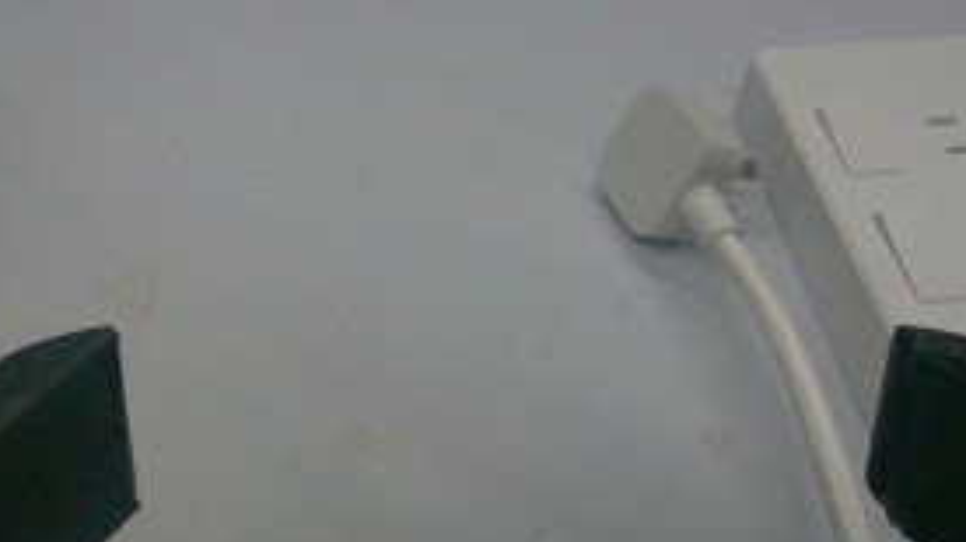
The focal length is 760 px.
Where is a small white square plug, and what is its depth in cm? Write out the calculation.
Location: (656, 162)
Edges: (620, 219), (709, 111)
Apparent size = sqrt((709 - 620)^2 + (219 - 111)^2) = 140 px
Physical size ≈ 3.8 cm
Distance = focal length * physical size / apparent size = 760 * 3.8 / 140 = 20.6 cm
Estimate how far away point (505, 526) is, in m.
0.173
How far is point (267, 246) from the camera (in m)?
0.235
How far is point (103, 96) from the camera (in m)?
0.294
